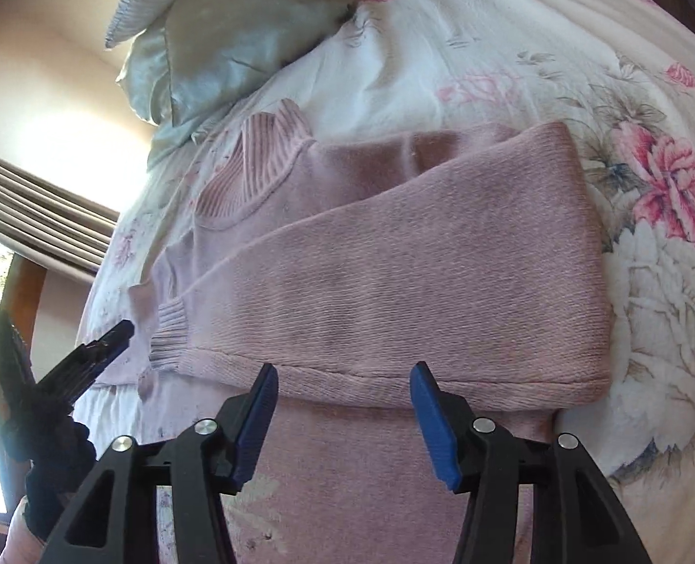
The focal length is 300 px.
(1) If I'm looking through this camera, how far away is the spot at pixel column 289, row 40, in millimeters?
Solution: Estimated at 396 mm.
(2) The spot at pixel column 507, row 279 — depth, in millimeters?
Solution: Roughly 136 mm from the viewpoint.
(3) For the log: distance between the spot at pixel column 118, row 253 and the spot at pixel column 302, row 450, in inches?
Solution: That's roughly 25.2 in.
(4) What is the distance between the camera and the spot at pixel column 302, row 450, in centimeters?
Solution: It's roughly 17.6 cm from the lens.
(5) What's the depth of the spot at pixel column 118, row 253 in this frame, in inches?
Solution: Depth: 21.3 in.
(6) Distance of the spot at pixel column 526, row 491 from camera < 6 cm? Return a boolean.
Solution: false
